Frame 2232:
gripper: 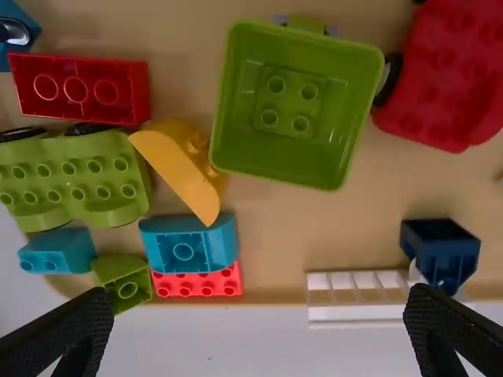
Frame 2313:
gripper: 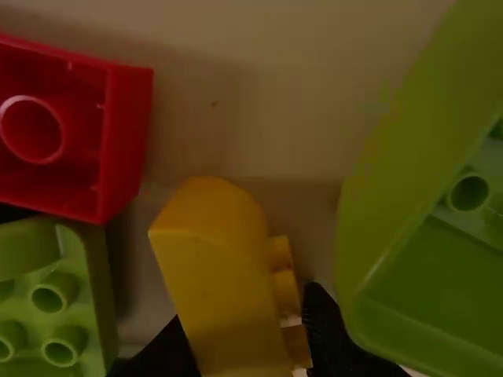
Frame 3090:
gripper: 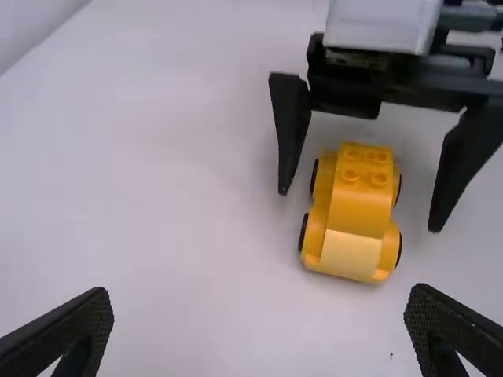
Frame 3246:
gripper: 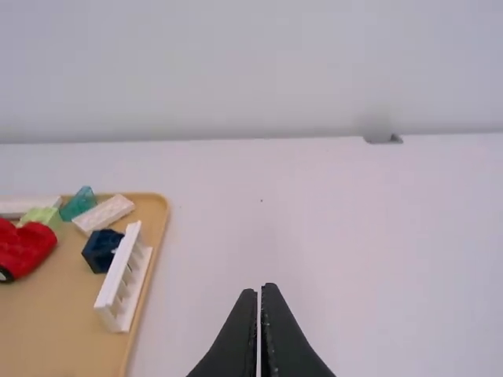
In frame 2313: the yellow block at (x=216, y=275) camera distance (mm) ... 63
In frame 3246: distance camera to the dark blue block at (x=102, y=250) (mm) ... 291
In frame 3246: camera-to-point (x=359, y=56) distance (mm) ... 504
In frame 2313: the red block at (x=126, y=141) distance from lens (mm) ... 68
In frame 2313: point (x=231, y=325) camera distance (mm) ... 69
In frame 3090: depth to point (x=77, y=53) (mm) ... 375
